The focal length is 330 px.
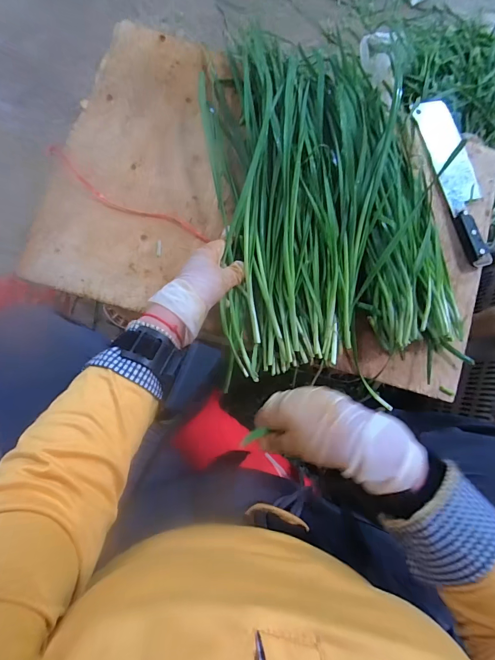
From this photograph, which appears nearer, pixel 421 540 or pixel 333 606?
pixel 333 606

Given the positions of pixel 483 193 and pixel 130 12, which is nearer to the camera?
pixel 483 193

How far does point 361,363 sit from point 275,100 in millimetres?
381

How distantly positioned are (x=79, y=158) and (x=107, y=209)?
0.076 metres

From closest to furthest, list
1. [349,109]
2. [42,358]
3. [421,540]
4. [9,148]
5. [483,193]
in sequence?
[421,540]
[42,358]
[349,109]
[483,193]
[9,148]

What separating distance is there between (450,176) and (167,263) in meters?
0.442

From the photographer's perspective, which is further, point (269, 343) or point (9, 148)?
point (9, 148)

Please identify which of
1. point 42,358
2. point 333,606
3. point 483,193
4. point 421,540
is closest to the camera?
point 333,606

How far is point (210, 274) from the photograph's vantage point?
14.43 inches

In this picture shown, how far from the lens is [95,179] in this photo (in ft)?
1.425

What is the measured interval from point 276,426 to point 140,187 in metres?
0.361

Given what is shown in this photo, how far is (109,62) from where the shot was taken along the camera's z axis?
1.537ft

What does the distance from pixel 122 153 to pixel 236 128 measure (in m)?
0.167

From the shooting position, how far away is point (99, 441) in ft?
0.855

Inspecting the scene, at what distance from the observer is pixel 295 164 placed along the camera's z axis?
1.383 ft

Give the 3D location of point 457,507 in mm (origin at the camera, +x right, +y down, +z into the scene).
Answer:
(161, 136, 253)

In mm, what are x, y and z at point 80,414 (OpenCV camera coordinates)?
(-132, 67, 262)

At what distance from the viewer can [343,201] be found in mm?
435

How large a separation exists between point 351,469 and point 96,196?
1.431 ft

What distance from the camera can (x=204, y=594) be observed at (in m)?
0.164

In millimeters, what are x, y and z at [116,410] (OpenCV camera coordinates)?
(-109, 67, 274)

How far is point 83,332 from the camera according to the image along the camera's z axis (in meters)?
0.419

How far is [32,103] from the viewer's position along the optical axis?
0.827 meters
